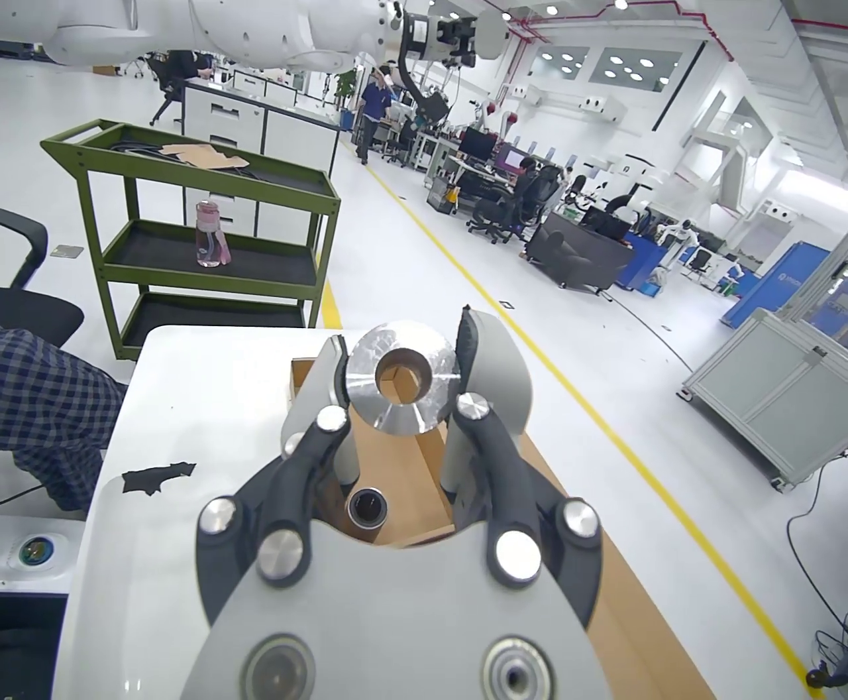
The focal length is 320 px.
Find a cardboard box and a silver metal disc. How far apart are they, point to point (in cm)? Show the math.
Cardboard box: at (643, 659), depth ≈ 38.0 cm
Silver metal disc: at (411, 346), depth ≈ 11.6 cm
Difference in the image plane ≈ 54.4 cm
Depth difference = 38.0 - 11.6 = 26.4 cm
Distance = √(difference in the image plane² + depth difference²) = √(54.4² + 26.4²) = 60.5 cm
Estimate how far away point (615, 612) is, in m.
0.422
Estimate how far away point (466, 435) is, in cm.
8.8
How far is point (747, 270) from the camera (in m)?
4.424
